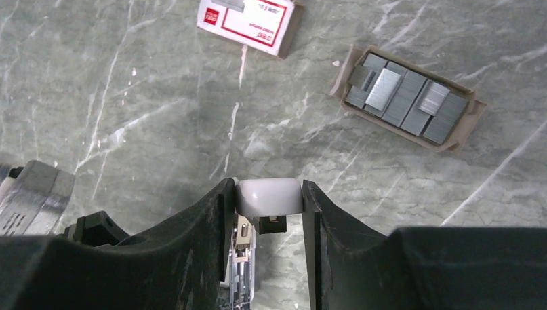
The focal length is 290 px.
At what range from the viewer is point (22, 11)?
284 millimetres

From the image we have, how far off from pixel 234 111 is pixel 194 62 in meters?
0.052

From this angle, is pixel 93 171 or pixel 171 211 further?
pixel 93 171

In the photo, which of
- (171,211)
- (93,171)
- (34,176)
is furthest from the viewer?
(93,171)

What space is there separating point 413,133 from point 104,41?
266 millimetres

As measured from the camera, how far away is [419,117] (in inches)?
7.32

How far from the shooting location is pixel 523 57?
167 mm

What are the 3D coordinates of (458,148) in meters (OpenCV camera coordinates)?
(0.118, -0.004, 0.183)

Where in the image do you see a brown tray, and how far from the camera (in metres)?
(407, 98), 0.186 metres

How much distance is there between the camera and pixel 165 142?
26.0 cm

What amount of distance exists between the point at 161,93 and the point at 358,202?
0.184 meters

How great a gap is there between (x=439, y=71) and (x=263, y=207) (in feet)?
0.465

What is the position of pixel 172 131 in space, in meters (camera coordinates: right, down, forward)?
(-0.087, -0.020, 0.256)

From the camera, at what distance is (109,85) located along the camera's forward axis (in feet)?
0.880

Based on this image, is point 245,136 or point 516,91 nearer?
point 516,91

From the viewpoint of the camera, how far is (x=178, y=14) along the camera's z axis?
0.232m

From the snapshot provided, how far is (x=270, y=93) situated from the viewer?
221mm

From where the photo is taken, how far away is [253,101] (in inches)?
8.91
